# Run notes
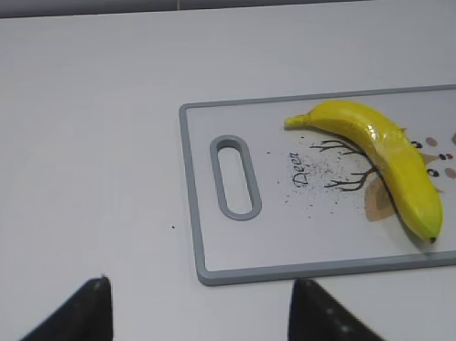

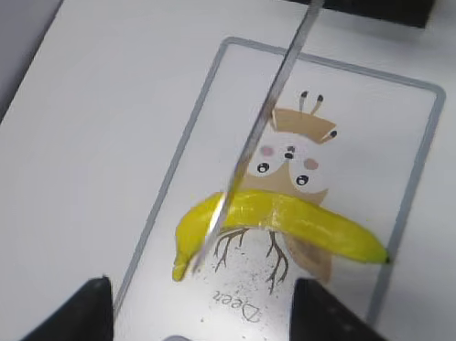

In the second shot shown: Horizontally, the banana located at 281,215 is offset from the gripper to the right.
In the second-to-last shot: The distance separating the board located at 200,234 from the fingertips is 0.284 m.
